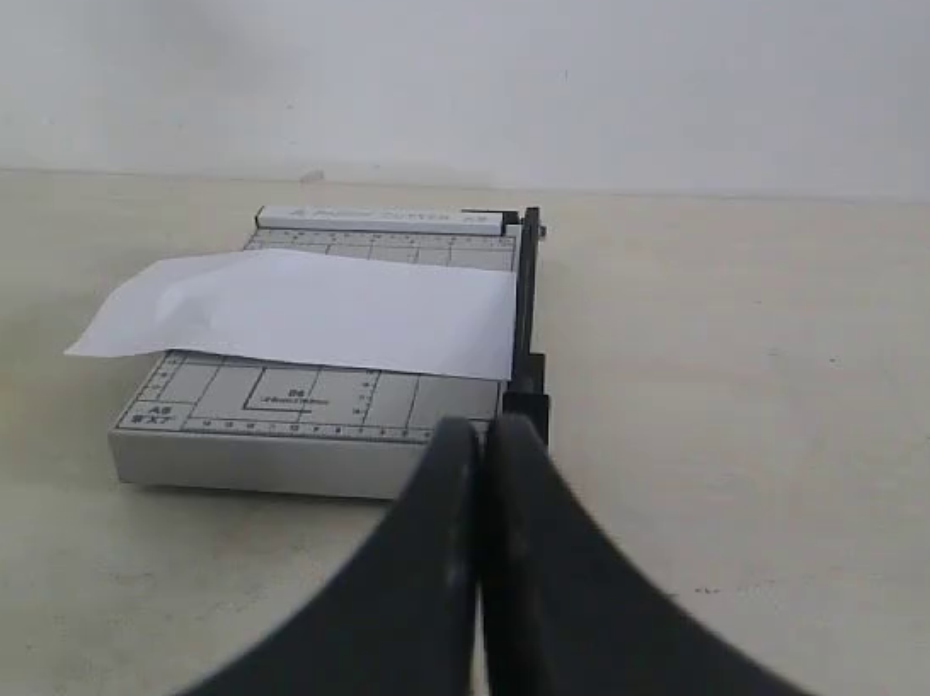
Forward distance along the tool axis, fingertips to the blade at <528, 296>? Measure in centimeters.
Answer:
32.3 centimeters
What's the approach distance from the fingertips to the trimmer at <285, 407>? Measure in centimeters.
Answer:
23.7 centimeters
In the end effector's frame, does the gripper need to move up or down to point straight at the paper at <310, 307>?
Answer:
down
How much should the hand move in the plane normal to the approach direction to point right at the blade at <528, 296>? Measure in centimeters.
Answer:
2.8 centimeters to the right, 11.3 centimeters down
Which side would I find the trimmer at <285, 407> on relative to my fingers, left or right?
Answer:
left
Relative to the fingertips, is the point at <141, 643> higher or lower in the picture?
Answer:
lower
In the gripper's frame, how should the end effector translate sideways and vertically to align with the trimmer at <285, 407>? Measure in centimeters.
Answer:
8.9 centimeters to the left, 13.0 centimeters down
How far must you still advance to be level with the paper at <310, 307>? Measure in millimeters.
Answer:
321 millimeters
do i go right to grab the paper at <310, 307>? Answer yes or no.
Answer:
no
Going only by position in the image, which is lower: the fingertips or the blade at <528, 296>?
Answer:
the fingertips
